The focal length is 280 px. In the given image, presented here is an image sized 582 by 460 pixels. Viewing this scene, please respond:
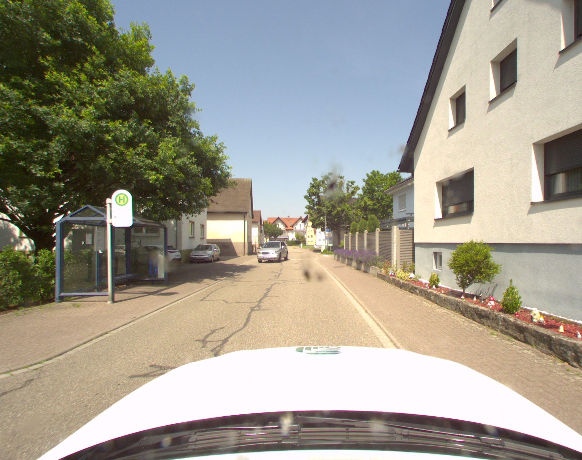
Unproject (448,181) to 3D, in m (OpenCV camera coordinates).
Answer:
(5.14, -1.57, 8.73)

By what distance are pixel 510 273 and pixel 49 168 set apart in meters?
12.9

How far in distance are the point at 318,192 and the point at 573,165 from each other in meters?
32.5

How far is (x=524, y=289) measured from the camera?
544 centimetres

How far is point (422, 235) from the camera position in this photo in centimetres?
996

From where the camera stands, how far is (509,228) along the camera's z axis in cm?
586

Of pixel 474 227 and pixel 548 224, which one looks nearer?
pixel 548 224

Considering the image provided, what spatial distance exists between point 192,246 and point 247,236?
11.0 meters

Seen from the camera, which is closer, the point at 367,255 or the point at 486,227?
the point at 486,227

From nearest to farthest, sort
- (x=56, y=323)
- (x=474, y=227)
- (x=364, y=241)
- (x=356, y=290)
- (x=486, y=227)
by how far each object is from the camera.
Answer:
1. (x=56, y=323)
2. (x=486, y=227)
3. (x=474, y=227)
4. (x=356, y=290)
5. (x=364, y=241)

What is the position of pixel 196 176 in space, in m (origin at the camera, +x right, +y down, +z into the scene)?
(-4.48, -2.52, 14.06)

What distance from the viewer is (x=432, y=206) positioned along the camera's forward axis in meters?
9.26

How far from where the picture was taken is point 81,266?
943 centimetres

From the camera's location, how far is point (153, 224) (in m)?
10.2

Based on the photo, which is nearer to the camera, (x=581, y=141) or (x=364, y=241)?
(x=581, y=141)

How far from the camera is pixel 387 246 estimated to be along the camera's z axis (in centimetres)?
1216

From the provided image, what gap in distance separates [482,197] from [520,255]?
5.82ft

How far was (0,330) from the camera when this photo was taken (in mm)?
5397

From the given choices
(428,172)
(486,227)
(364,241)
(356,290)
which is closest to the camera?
(486,227)

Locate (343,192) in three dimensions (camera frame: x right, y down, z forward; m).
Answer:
(6.74, -4.60, 35.03)

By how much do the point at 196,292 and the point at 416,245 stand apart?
8235 millimetres

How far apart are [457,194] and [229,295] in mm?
7627

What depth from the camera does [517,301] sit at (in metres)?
5.58
